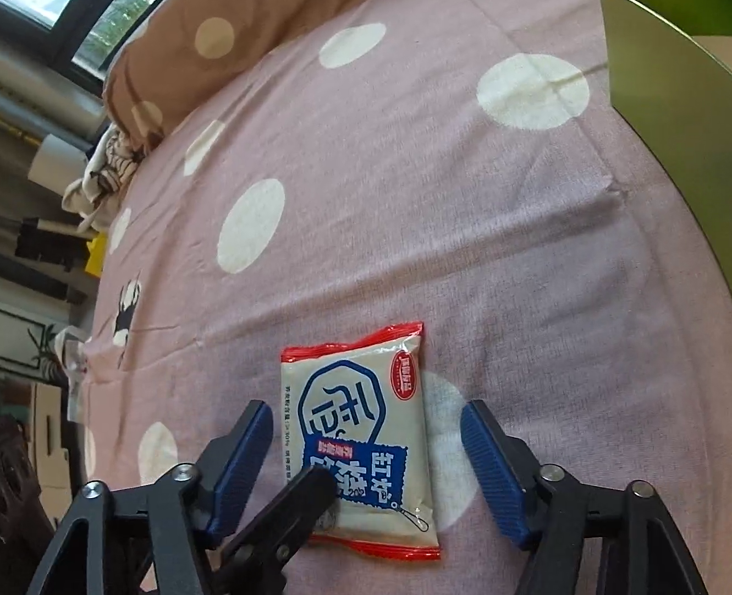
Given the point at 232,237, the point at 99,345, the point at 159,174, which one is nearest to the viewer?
the point at 232,237

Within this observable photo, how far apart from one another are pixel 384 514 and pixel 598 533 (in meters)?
0.080

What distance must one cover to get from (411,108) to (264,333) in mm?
158

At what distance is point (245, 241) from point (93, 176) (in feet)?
1.689

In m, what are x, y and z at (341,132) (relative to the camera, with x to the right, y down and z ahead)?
(-0.016, -0.109, 0.206)

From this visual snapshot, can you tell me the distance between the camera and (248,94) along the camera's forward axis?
1.010 feet

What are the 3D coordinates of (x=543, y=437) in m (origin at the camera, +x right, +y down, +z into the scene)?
(0.061, 0.047, 0.097)

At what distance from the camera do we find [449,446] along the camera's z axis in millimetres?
113

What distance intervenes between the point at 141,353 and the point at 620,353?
0.334 meters

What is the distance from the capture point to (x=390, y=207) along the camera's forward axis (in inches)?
6.51

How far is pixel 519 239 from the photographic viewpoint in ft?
0.413

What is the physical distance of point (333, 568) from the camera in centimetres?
11.4

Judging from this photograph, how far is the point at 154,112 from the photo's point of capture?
43.7 centimetres

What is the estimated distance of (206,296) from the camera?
22.5 cm

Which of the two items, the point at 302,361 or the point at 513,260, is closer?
the point at 513,260

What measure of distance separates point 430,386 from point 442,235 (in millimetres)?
65

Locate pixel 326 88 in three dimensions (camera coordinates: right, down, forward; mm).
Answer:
(-31, -170, 236)

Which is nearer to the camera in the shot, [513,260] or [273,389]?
[513,260]

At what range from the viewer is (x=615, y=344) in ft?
0.310

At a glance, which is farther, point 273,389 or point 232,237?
point 232,237

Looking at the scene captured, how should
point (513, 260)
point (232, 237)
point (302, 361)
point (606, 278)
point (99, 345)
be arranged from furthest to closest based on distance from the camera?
point (99, 345), point (232, 237), point (302, 361), point (513, 260), point (606, 278)

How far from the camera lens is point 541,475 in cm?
6.8

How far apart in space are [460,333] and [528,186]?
71 mm
